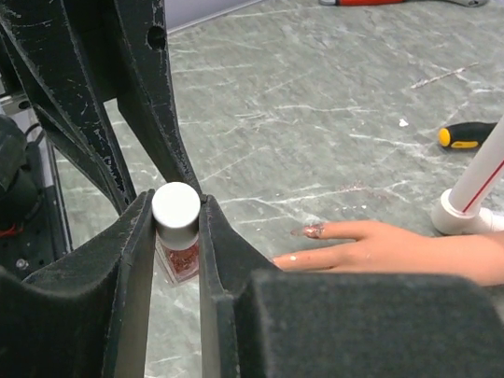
<question>Which side of the black-and-yellow screwdriver located at (464, 135) is the midpoint between the small bottle located at (175, 198) and the black-and-yellow screwdriver located at (464, 135), left or right?</question>
<answer>Left</answer>
<question>Suppose the gripper picks items starting from the bottom of the frame and working up. Which of the black-and-yellow screwdriver located at (464, 135) or the small bottle located at (175, 198) does it pick second?</question>
<answer>The black-and-yellow screwdriver</answer>
<question>Considering only the black-and-yellow screwdriver located at (464, 135) and the small bottle located at (175, 198), is the small bottle located at (175, 198) in the background or the foreground?</question>
<answer>The foreground</answer>
<question>Would it be false to say the small bottle located at (175, 198) is to the right of the black-and-yellow screwdriver located at (464, 135) from the camera's view?</question>
<answer>Yes</answer>
